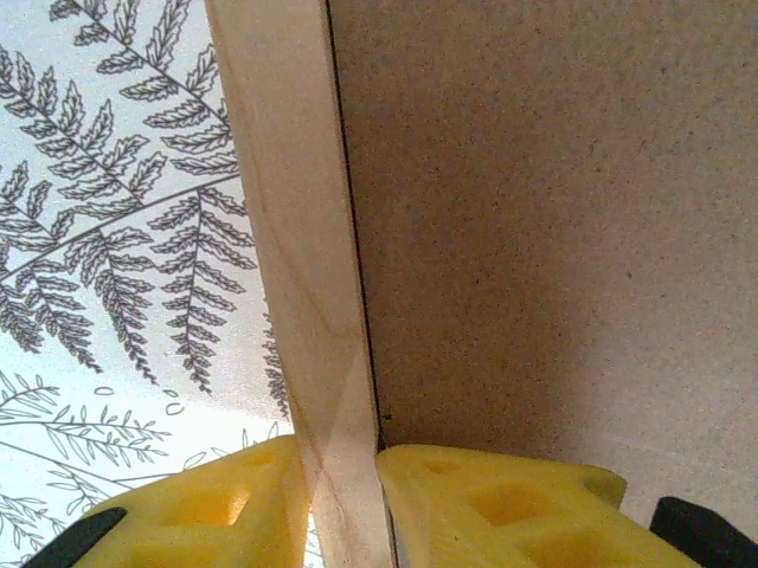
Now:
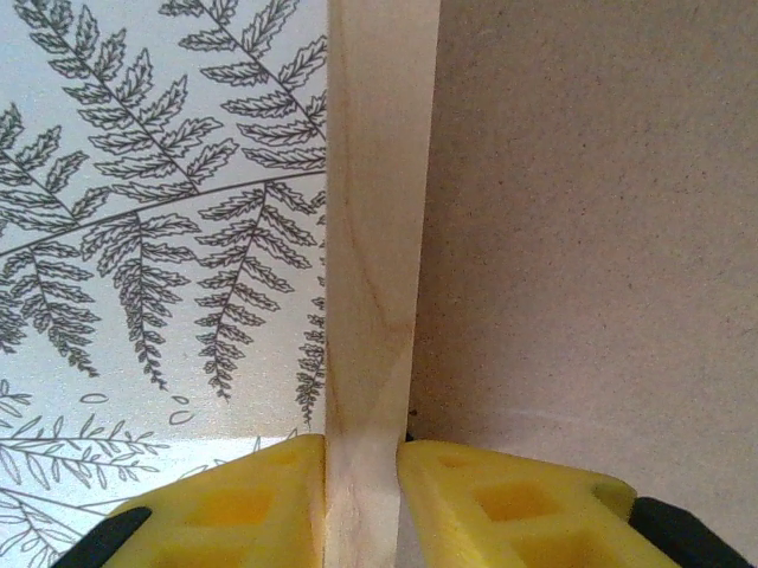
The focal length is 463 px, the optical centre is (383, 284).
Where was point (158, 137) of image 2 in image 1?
[100, 160]
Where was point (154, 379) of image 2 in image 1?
[145, 374]
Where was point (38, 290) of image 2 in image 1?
[43, 301]
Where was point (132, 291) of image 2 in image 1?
[111, 298]
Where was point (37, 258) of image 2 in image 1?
[36, 274]
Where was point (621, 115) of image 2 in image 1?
[576, 58]
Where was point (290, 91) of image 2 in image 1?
[200, 97]
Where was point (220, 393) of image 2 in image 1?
[202, 388]
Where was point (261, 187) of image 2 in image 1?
[194, 194]
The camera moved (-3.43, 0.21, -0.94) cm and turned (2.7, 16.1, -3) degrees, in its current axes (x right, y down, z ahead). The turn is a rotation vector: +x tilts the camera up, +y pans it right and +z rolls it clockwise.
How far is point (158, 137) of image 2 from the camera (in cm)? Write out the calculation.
Match in image 1: (100, 160)
Lens distortion: small
With the camera's turn undone = (100, 160) rotated by (-2.7, -16.1, 3) degrees = (-107, 132)
Disparity in x = -107 - 158 = -265 px
Pixels from centre = -107 - 383 = -490 px
Depth = (focal length * move right - pixels from centre * move ahead) / disparity = (463 * (-3.43) - (-490) * (-0.94)) / (-265) = (-1588.09 - 460.6) / (-265) = -2048.69 / (-265) = 7.7 cm
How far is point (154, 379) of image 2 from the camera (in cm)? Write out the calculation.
Match in image 1: (145, 374)
Lens distortion: small
With the camera's turn undone = (145, 374) rotated by (-2.7, -16.1, 3) degrees = (-64, 400)
Disparity in x = -64 - 154 = -218 px
Pixels from centre = -64 - 383 = -447 px
Depth = (focal length * move right - pixels from centre * move ahead) / disparity = (463 * (-3.43) - (-447) * (-0.94)) / (-218) = (-1588.09 - 420.18) / (-218) = -2008.27 / (-218) = 9.2 cm
